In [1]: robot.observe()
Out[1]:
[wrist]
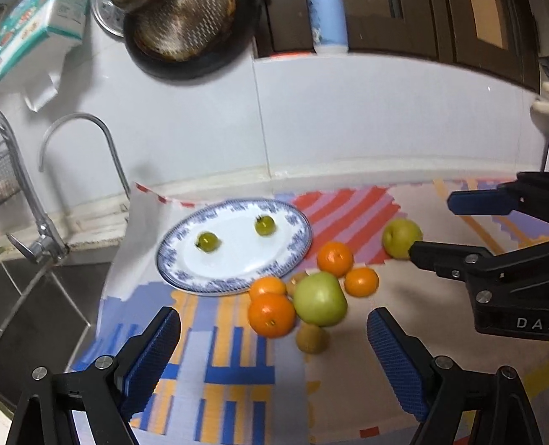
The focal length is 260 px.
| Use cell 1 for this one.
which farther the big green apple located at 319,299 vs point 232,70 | point 232,70 |
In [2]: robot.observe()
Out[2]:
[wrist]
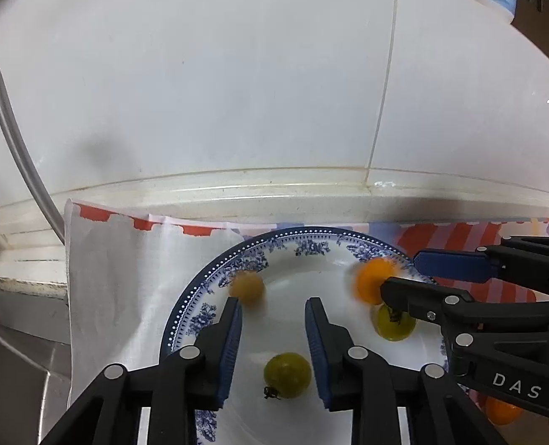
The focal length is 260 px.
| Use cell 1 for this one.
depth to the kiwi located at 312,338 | 19.2 centimetres |
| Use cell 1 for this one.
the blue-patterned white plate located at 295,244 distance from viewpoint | 32.1 centimetres |
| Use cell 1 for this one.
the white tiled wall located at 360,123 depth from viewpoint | 39.7 centimetres |
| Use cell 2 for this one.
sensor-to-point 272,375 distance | 12.4 centimetres |
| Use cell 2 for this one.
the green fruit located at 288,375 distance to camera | 12.4 centimetres |
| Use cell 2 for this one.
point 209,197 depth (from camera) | 21.1 centimetres |
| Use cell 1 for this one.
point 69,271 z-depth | 39.1 centimetres |
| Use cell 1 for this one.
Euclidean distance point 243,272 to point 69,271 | 38.8 centimetres |
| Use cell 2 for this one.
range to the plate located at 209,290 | 18.0 centimetres |
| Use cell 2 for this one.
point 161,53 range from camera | 13.7 centimetres |
